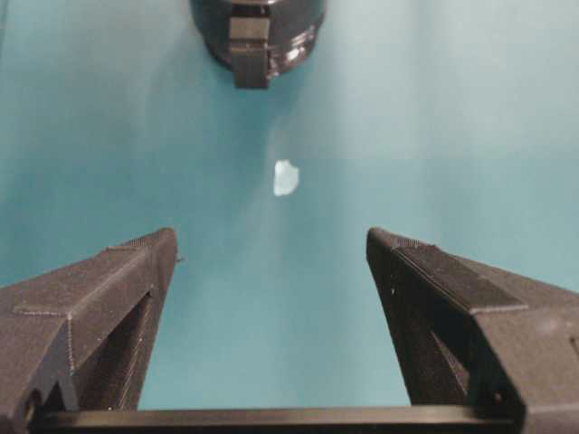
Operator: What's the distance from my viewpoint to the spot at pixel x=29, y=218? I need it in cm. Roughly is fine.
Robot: Around 28 cm.
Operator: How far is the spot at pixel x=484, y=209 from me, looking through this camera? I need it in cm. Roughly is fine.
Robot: Approximately 28 cm.
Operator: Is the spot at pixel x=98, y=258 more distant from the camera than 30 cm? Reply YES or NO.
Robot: NO
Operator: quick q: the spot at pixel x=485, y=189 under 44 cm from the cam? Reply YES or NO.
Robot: YES
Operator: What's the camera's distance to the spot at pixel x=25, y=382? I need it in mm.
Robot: Depth: 81 mm.
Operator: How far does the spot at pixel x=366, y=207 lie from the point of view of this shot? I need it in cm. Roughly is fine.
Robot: The depth is 28 cm.
